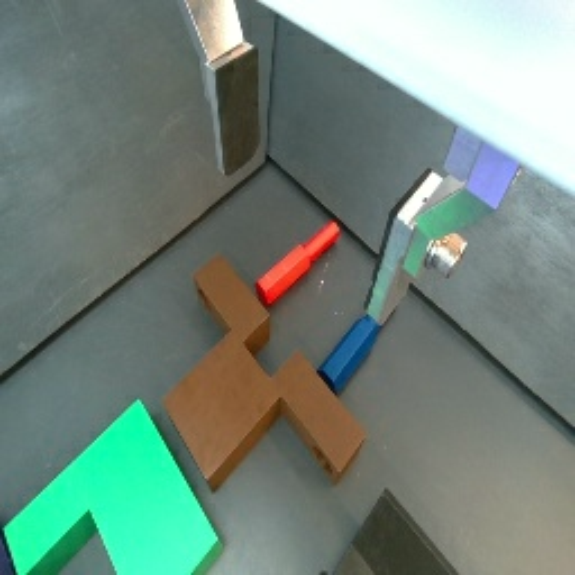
What's the z-distance of the point at column 257, row 466 from the camera in metres?
0.273

Figure out whether the point at column 457, row 425 or the point at column 61, row 490 is nearer the camera.
point at column 61, row 490

What depth does the camera see the point at column 490, row 528 at in metres?
0.254

Can you tell how far the point at column 546, row 324 is from the camera in metres?
0.289

From the camera, how far is the point at column 502, row 506 in metres?
0.260

Depth estimate for the point at column 39, row 46, please. Measure in metres.
0.295

